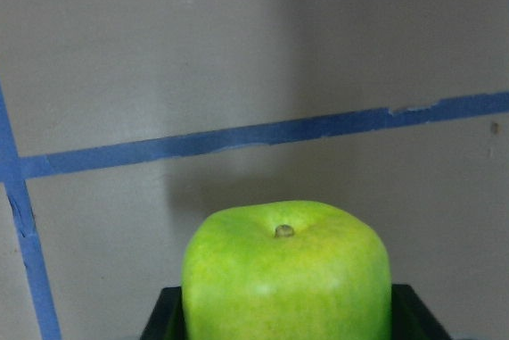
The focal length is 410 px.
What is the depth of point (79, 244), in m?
0.197
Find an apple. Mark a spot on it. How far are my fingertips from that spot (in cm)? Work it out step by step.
Where the fingertips would meet: at (284, 301), depth ≈ 16.0 cm
Apple: at (286, 280), depth ≈ 12.8 cm
Ahead = object depth - fingertip depth = 12.8 - 16.0 = -3.2 cm
Right of the fingertips ≈ -0.2 cm
Down from the fingertips ≈ -1.8 cm
Distance = sqrt(ahead^2 + right^2 + down^2) = sqrt((-3.2)^2 + (-0.2)^2 + (-1.8)^2) = 3.7 cm
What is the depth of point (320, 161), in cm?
19.1
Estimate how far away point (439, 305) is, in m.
0.206
